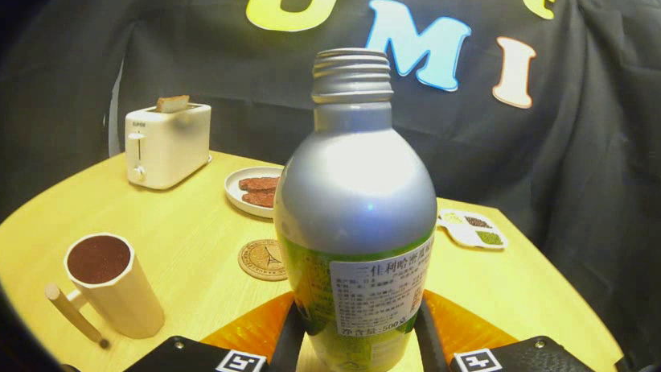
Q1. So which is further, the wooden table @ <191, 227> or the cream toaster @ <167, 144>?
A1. cream toaster

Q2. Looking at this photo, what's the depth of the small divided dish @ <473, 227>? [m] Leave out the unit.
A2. 0.506

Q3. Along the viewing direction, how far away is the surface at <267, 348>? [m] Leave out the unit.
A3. 0.083

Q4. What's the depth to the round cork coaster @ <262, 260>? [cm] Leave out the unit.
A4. 34.2

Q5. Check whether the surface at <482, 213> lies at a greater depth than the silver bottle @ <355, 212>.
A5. yes

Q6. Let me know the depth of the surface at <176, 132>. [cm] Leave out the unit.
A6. 46.8

